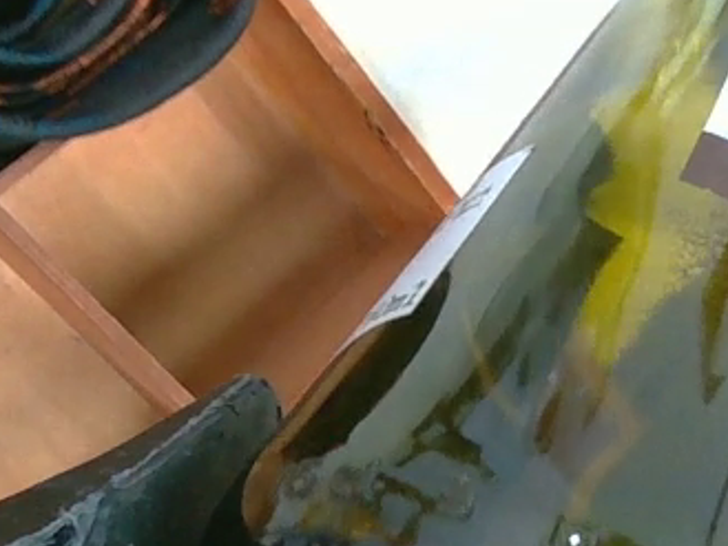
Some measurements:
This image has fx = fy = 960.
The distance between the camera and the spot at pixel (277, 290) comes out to 291mm.
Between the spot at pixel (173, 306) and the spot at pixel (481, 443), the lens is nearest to the spot at pixel (481, 443).
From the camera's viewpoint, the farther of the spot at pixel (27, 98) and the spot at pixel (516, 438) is the spot at pixel (27, 98).
